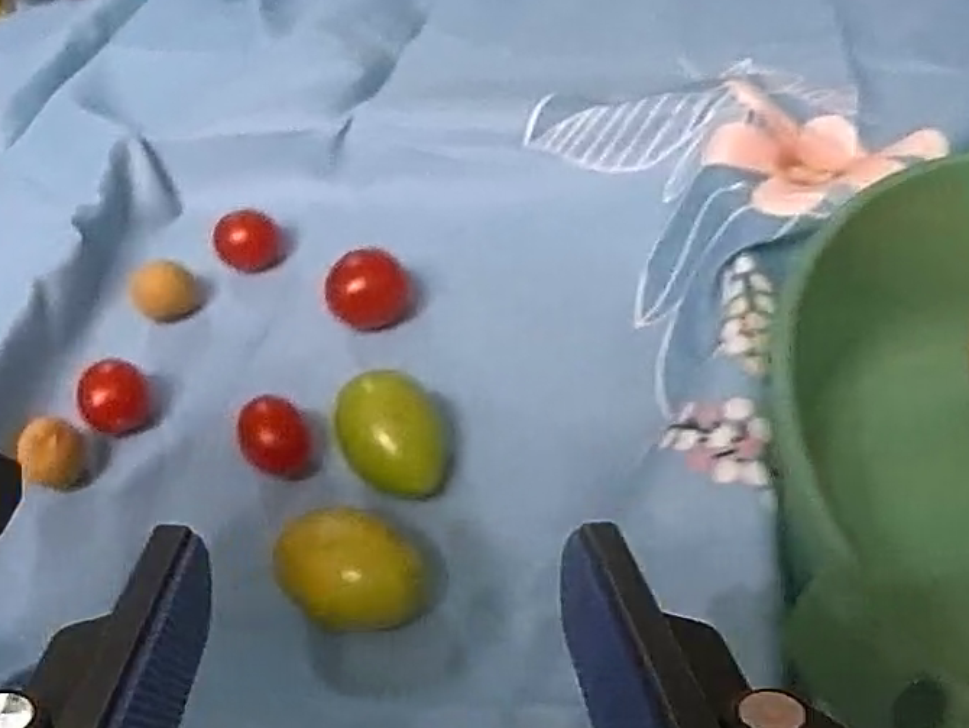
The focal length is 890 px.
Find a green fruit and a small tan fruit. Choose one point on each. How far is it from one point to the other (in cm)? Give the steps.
Green fruit: pixel (385, 421), depth: about 27.5 cm
Small tan fruit: pixel (48, 447), depth: about 30.1 cm
Offset in the image plane: about 12.2 cm
Depth offset = 30.1 - 27.5 = 2.6 cm
Total distance = sqrt(offset in the image plane^2 + depth offset^2) = sqrt(12.2^2 + 2.6^2) = 12.5 cm
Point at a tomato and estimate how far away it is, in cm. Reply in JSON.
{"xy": [369, 291], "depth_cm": 33.0}
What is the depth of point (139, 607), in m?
0.10
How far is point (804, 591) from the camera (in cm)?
15.9
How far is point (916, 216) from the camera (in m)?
0.24
